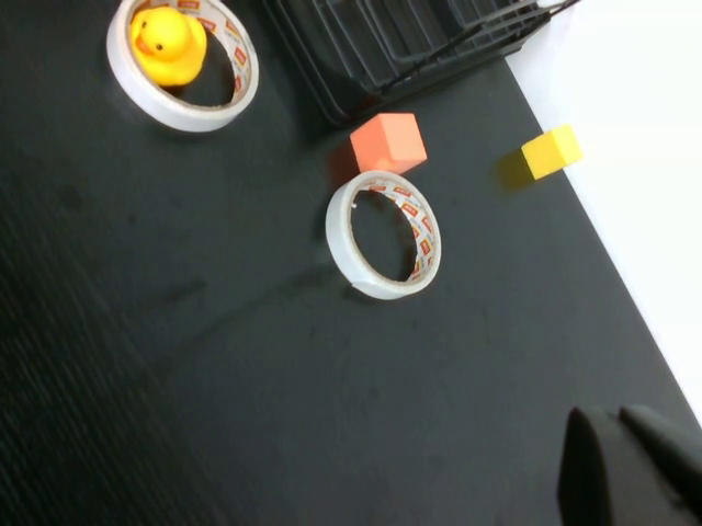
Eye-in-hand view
Q: How wide must the gripper open to fit around the yellow cube at (554,150)? No need to be exact. Write numbers in words.
A: Five centimetres
Q: Does the tape roll at (177,114) or the rack at (366,55) sit farther from the camera?
A: The rack
Q: How far off is the orange cube at (388,143) from whoever took this picture? No need to be exact. Write numbers in words.
A: Forty-eight centimetres
Q: distance from camera to the yellow cube at (554,150)? No need to be exact. Write numbers in words.
A: Sixty-two centimetres
Q: How much distance lies between the yellow cube at (554,150) and the tape roll at (177,114), point to point? No need to be exact. Write numbers in words.
A: Thirty-seven centimetres
Q: I'm curious how wide the orange cube at (388,143) is. No need to be exact. Write numbers in words.
A: Five centimetres
